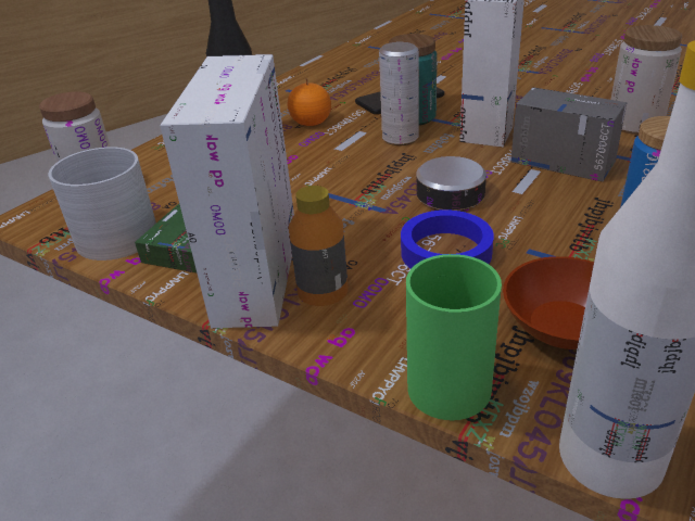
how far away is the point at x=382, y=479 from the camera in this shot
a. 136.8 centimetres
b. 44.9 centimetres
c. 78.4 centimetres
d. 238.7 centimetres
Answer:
a
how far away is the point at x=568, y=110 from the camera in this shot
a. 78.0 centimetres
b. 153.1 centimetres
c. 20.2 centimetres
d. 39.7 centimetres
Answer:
a
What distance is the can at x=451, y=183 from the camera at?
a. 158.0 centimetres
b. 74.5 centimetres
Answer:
b
